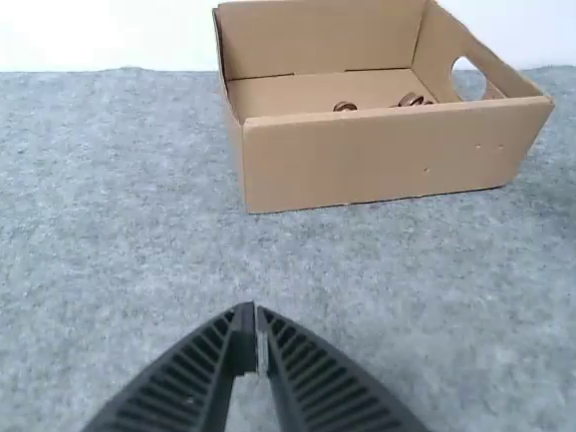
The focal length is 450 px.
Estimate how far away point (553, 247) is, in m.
0.279
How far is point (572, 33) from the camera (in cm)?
43.6
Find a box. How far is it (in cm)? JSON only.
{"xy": [365, 160], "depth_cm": 27.4}
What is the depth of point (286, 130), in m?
0.248
